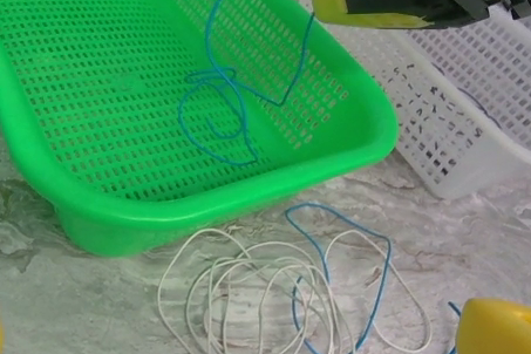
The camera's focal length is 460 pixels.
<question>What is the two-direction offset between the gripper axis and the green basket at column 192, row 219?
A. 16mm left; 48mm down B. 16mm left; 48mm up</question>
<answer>A. 16mm left; 48mm down</answer>
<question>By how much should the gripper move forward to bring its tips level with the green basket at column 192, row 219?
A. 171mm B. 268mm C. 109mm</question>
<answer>C. 109mm</answer>
